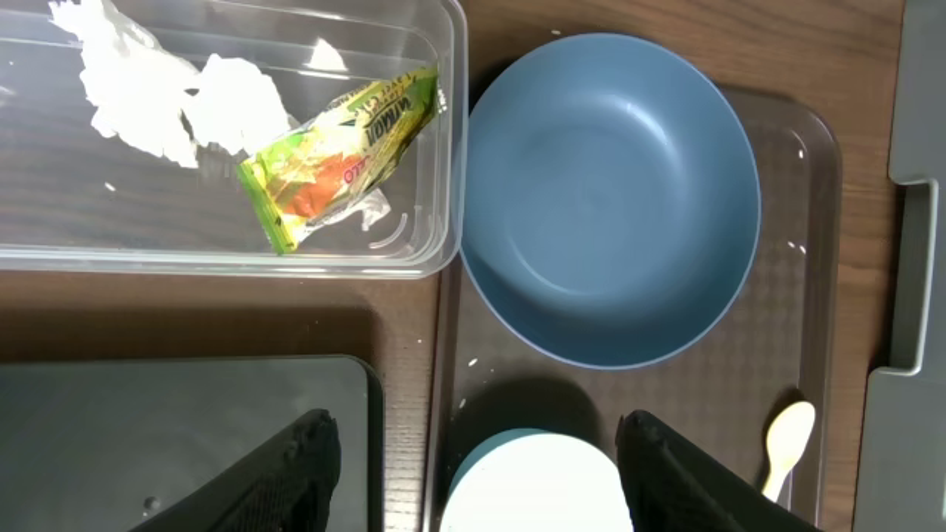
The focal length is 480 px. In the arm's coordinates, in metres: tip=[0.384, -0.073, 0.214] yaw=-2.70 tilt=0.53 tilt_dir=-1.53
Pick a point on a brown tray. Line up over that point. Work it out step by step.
Brown tray: at (717, 390)
Where the gripper would land: (398, 328)
Error right in the picture: about 0.237 m
Error up in the picture: about -0.049 m
Picture right, in the arm's axes = (cos(yaw), sin(yaw)) = (cos(-2.70), sin(-2.70)) = (-0.904, -0.427)
Picture up, in the arm's axes = (-sin(yaw), cos(yaw)) = (0.427, -0.904)
Move = error right * picture right + error up * picture up = 0.237 * (-0.904, -0.427) + (-0.049) * (0.427, -0.904) = (-0.235, -0.057) m
Target = tip + move = (0.384, -0.073) + (-0.235, -0.057) = (0.149, -0.130) m
Length of the move = sqrt((-0.235)^2 + (-0.057)^2) = 0.242 m
Lined up before moving (within 0.02 m)? 0.242 >= 0.02, so no
